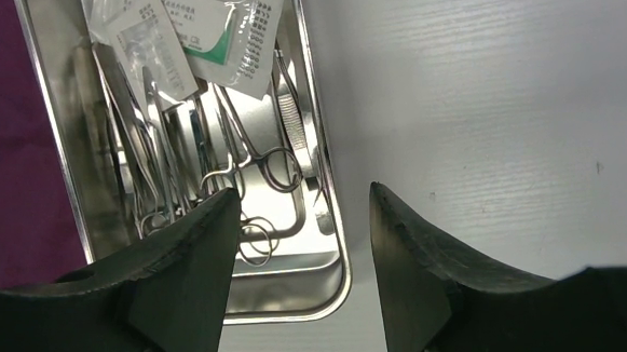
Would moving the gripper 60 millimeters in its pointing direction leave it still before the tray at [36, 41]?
yes
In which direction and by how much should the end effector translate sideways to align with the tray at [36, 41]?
left by 15 centimeters
